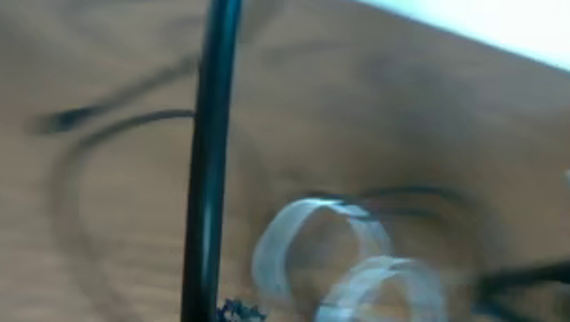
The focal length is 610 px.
estimated depth of the spot at (36, 140): 41.6 centimetres.
camera range to the spot at (91, 230): 42.3 centimetres.
the spot at (531, 275) → the spot at (307, 4) length: 34.6 centimetres.
additional distance the spot at (395, 48) beyond the spot at (531, 275): 27.8 centimetres.
the spot at (307, 4) distance from viewpoint: 63.8 centimetres.
sensor-to-spot at (175, 74) distance: 50.9 centimetres.
3D dist the spot at (311, 208) to the spot at (175, 74): 16.9 centimetres.
